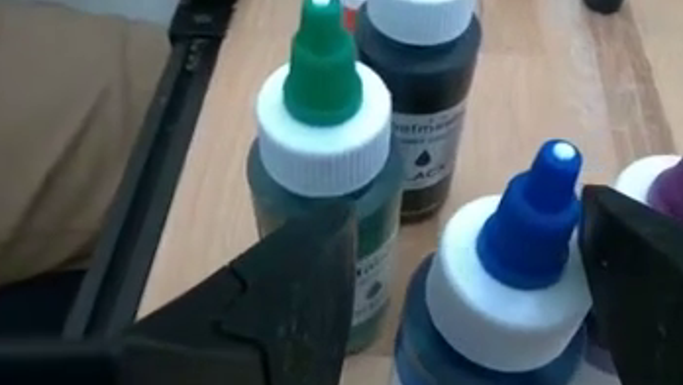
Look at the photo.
- On a mirror-reversed display of this view, which side of the green-capped would the blue-tipped bottle @ 491,334 show up on, left or right?
- left
- If you set aside whichever of the dark food coloring bottle @ 417,30 and the blue-tipped bottle @ 491,334 is farther from the camera, is the dark food coloring bottle @ 417,30 what remains?
- no
- The arm must reach the blue-tipped bottle @ 491,334, starting from the green-capped; which direction across the image is that, right or left?
- right
- A gripper starting at the camera moves straight at a fixed speed. Which of the dark food coloring bottle @ 417,30 or the blue-tipped bottle @ 491,334 takes more time to reach?
- the dark food coloring bottle
